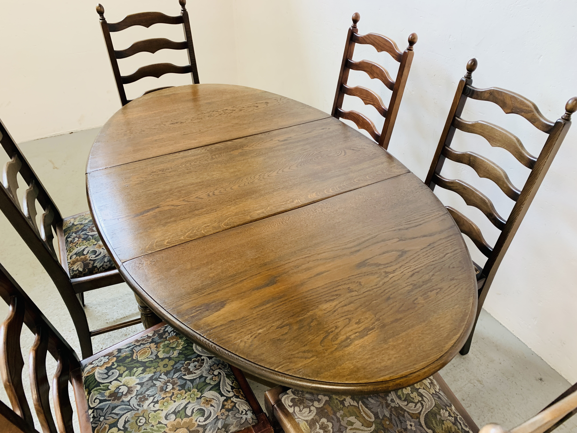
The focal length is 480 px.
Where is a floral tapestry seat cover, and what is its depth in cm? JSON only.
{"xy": [85, 247], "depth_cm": 184.2}
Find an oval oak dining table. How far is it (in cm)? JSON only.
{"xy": [280, 240], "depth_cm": 144.5}
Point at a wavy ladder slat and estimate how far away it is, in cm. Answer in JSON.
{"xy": [511, 105], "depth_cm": 157.2}
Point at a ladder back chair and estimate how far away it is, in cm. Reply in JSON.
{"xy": [377, 74], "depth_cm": 201.4}
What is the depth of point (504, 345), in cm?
213.8
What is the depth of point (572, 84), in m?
1.70
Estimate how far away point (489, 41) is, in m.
1.91
